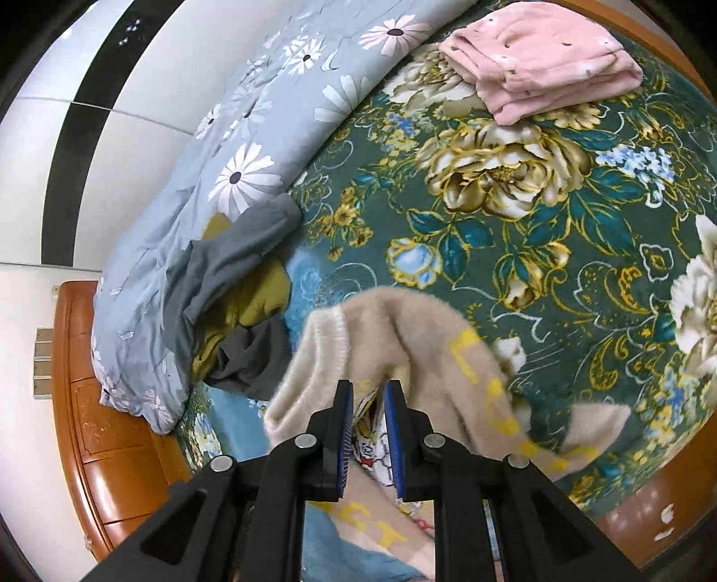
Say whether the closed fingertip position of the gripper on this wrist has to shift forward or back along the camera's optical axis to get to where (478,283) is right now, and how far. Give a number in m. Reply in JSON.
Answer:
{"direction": "forward", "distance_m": 0.185}

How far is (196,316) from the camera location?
0.448 meters

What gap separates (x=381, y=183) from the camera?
0.401 m

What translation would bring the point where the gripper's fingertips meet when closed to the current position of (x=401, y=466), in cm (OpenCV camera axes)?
(1.0, 0.9, -5.8)

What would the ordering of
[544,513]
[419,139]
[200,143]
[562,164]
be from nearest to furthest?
[544,513], [562,164], [419,139], [200,143]

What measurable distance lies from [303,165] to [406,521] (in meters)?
0.641

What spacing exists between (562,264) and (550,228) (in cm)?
4.6

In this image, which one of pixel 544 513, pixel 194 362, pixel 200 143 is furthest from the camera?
pixel 200 143

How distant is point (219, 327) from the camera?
1.630 feet

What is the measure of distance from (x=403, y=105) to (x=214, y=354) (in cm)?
60.6

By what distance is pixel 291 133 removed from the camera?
444 millimetres

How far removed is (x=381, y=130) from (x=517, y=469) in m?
0.497

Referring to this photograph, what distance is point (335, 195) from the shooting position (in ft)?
1.488

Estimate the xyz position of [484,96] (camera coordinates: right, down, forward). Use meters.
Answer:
(0.171, -0.307, 0.274)

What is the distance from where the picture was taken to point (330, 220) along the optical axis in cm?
45.7

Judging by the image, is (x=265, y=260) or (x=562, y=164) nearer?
(x=562, y=164)

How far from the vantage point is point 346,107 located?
0.414 m

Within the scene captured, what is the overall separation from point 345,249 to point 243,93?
0.766m

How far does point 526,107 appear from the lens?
24.3cm

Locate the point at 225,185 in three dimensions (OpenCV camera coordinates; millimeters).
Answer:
(-321, -292, 531)

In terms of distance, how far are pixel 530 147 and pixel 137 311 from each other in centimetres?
111.1

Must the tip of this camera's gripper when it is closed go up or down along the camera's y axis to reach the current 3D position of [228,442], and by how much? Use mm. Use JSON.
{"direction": "down", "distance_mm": 338}

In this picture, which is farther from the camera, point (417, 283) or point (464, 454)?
point (417, 283)

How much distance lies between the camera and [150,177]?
1108 millimetres

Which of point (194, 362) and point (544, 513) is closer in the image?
point (544, 513)

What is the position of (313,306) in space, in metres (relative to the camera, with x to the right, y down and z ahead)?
(-0.087, -0.009, 0.473)

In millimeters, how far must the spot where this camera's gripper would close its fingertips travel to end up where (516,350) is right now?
235
